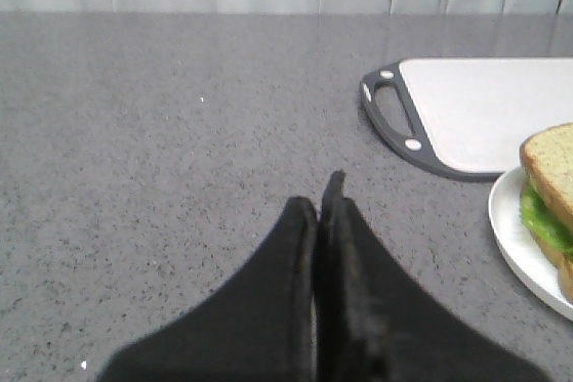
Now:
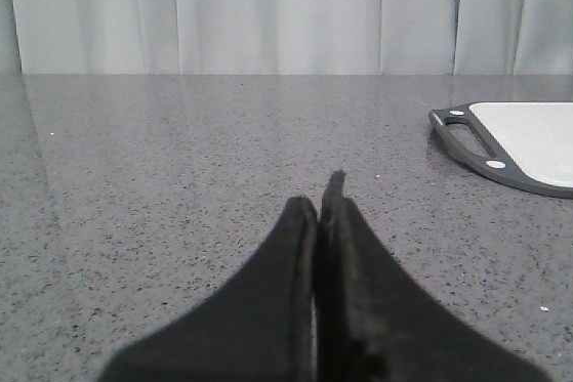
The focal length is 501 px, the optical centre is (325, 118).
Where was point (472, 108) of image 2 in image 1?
[401, 67]
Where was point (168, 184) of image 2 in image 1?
[115, 174]
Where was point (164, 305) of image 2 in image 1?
[124, 317]
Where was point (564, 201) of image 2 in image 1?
[465, 184]
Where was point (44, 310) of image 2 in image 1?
[20, 328]
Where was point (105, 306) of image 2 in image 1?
[72, 321]
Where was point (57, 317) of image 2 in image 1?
[32, 335]
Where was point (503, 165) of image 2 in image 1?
[419, 145]
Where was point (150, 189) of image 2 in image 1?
[98, 182]
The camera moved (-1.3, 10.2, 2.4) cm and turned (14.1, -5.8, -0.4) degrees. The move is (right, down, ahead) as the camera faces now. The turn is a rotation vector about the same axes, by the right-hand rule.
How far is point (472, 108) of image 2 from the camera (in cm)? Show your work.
Same point in image 1: (401, 67)
Lens distortion: small
With the camera's turn undone = (401, 67) rotated by (-14.1, 5.8, 0.4) degrees = (455, 192)
Disparity in y = 192 − 108 = 84 px
Pixels from centre = 192 − 118 = 74 px
Depth = (focal length × move down − pixels from centre × move ahead) ÷ disparity = (501 × 10.2 − 74 × 2.4) ÷ 84 = (5110.2 − 177.6) ÷ 84 = 4932.6 ÷ 84 = 58.7 cm
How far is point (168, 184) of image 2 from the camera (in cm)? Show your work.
Same point in image 1: (115, 174)
Lens distortion: small
With the camera's turn undone = (115, 174) rotated by (-14.1, 5.8, 0.4) degrees = (161, 299)
Disparity in y = 299 − 184 = 115 px
Pixels from centre = 299 − 118 = 181 px
Depth = (focal length × move down − pixels from centre × move ahead) ÷ disparity = (501 × 10.2 − 181 × 2.4) ÷ 115 = (5110.2 − 434.4) ÷ 115 = 4675.8 ÷ 115 = 40.7 cm
